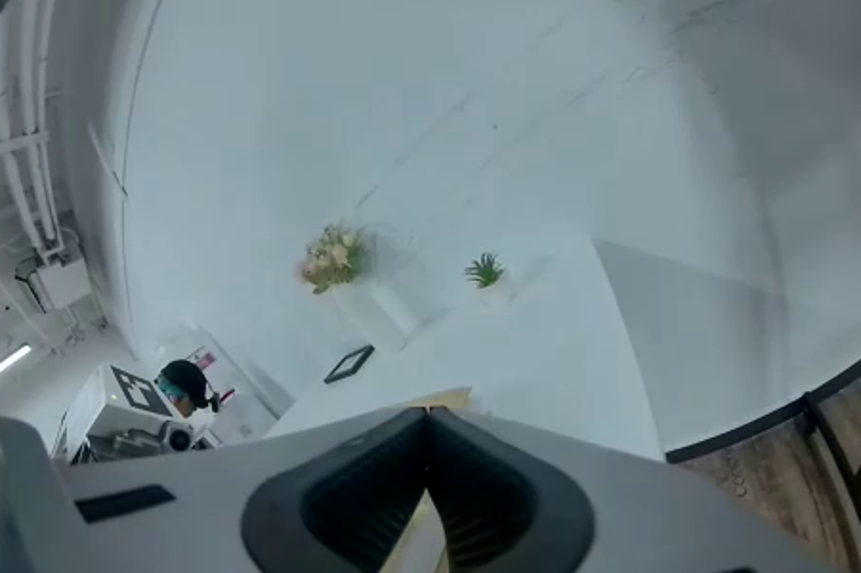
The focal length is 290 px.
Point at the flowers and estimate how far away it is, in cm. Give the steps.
Position in the image: (329, 254)
Opposite edges: (310, 286), (364, 232)
Size in the image = √((364 − 310)² + (286 − 232)²) = 76 px
Physical size ≈ 16.6 cm
Depth = focal length × physical size ÷ size in the image = 290 × 16.6 ÷ 76 = 63.3 cm
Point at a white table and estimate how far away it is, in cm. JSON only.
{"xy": [569, 323], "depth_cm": 32.2}
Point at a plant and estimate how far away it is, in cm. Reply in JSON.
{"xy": [483, 272], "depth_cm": 48.6}
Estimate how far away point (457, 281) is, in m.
0.604
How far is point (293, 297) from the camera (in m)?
0.836
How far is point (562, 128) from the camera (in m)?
0.417
